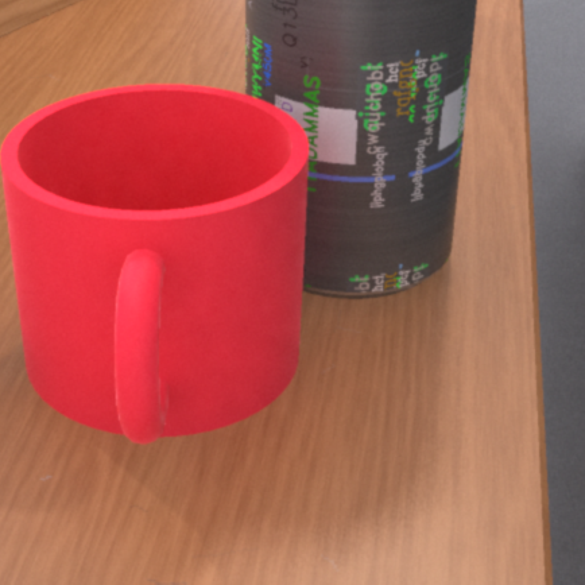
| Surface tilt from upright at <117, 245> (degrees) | 0° |
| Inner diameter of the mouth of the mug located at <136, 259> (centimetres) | 7.1 cm |
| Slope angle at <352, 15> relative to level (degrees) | 90° |
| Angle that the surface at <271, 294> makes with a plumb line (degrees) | 1° |
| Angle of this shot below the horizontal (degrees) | 32° |
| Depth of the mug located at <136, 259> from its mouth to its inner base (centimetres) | 6.3 cm |
